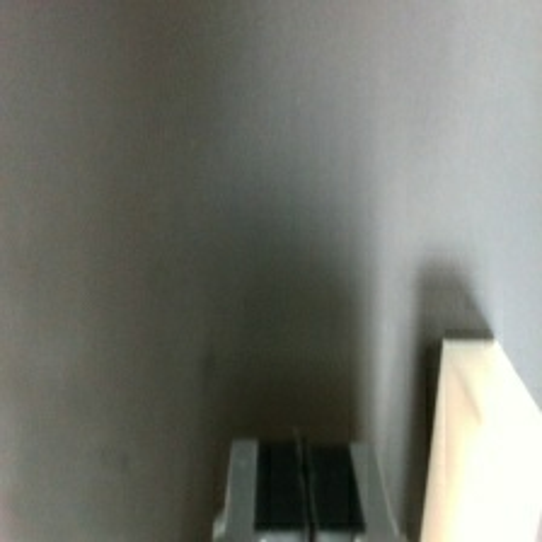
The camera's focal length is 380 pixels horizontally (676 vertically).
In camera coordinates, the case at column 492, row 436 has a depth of 11.5 centimeters.
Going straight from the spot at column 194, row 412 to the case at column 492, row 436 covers 10.2 centimeters.
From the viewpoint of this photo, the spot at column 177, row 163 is 12.7 centimeters away.
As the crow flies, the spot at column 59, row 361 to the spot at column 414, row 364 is 13.3 centimeters.
